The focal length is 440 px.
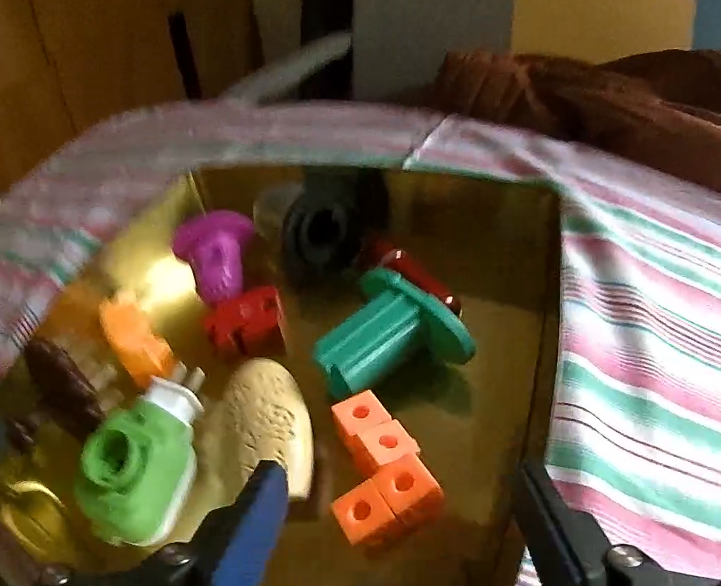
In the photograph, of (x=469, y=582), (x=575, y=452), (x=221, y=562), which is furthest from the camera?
(x=575, y=452)

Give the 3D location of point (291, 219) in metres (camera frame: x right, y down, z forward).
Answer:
(-0.043, -0.046, 0.265)

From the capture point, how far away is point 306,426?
7.21 inches

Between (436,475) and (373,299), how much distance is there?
89 mm

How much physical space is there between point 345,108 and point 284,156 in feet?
0.419

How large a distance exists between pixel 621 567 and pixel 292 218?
0.245 meters

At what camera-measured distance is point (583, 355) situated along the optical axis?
208 millimetres

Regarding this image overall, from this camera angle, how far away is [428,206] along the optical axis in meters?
0.282

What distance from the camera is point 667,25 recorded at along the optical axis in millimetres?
595

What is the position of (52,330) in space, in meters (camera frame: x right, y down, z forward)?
(-0.199, 0.016, 0.229)

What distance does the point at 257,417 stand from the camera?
0.179 meters

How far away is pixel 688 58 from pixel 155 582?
0.743m

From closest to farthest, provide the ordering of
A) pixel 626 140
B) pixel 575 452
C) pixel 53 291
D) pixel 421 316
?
pixel 575 452 → pixel 421 316 → pixel 53 291 → pixel 626 140

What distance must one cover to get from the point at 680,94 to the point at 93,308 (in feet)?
2.292

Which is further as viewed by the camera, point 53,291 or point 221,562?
point 53,291

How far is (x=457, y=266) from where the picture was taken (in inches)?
10.73

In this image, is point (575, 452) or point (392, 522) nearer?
point (392, 522)

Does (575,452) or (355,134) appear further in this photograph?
(355,134)

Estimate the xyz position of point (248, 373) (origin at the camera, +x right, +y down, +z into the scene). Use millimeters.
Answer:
(-53, 37, 198)

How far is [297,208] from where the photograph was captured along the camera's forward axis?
0.862ft

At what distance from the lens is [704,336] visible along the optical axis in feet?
0.701

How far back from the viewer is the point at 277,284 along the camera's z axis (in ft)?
0.931

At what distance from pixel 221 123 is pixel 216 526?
57.1cm
